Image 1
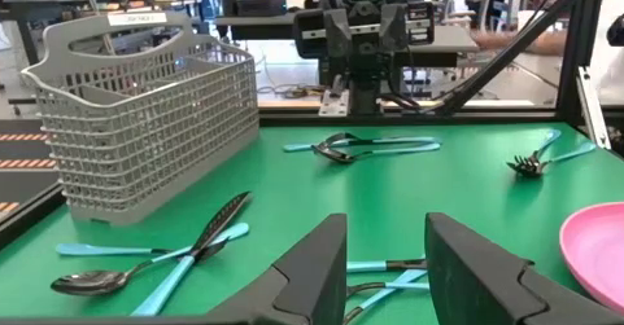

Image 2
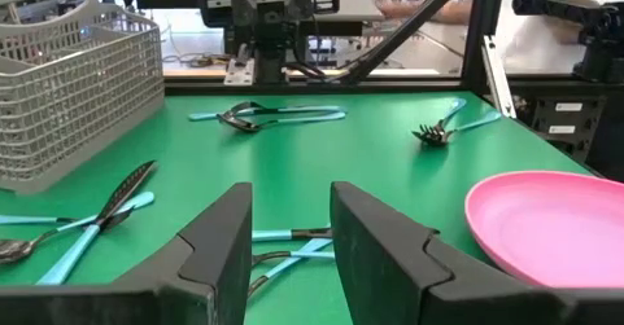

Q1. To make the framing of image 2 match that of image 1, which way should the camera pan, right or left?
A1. left

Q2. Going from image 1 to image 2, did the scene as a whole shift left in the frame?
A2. yes

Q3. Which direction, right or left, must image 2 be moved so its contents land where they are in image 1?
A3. right

